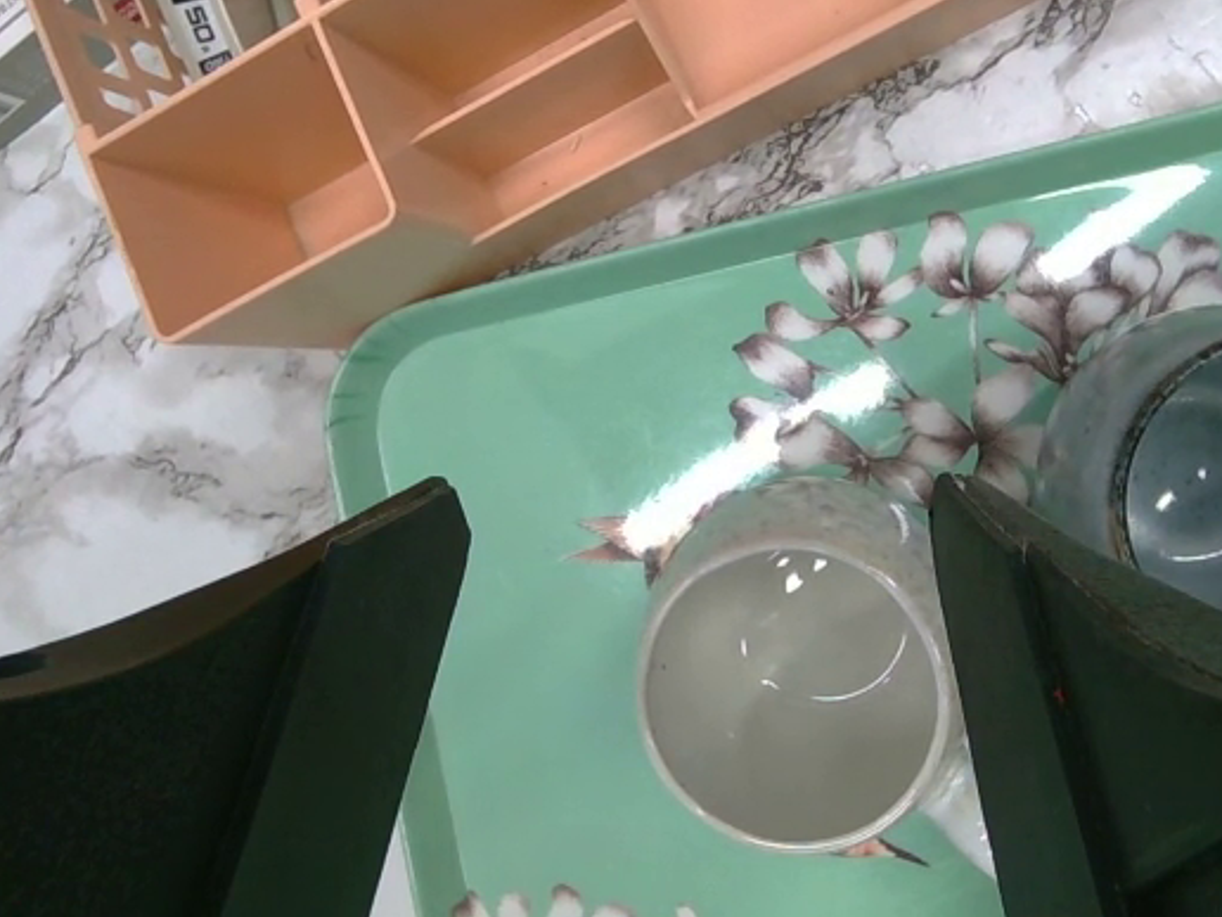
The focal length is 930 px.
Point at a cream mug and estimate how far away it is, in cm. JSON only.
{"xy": [796, 695], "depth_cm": 30.5}
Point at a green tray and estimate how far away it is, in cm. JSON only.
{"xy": [593, 399], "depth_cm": 32.7}
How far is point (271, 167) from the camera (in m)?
0.317
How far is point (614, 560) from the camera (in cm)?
32.5
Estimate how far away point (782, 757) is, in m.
0.270
